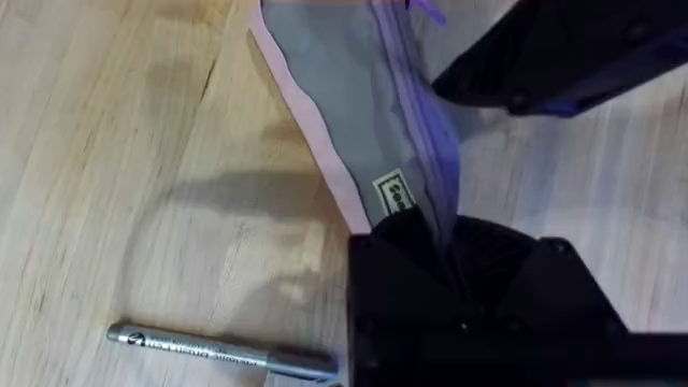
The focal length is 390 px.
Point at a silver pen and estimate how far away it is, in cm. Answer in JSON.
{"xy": [220, 353], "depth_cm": 24.2}
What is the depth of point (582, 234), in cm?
27.7
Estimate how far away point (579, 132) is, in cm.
28.5
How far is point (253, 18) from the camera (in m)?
0.26
